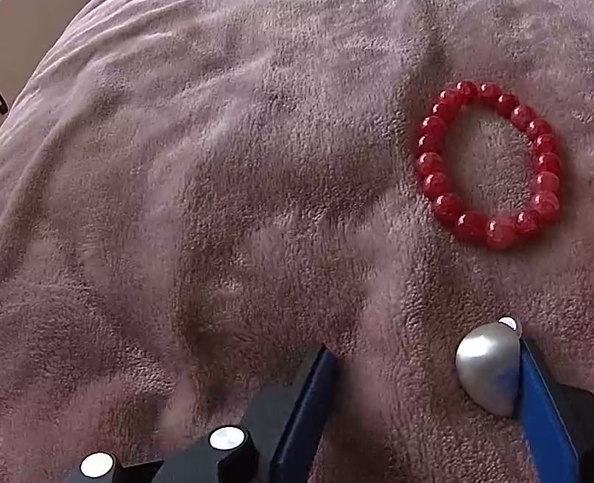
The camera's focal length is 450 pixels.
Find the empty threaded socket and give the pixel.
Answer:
No empty threaded socket in view.
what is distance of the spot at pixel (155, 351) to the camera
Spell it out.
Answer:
One hundred thirty-six millimetres.
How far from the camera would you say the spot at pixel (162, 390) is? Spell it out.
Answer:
One hundred twenty-eight millimetres.
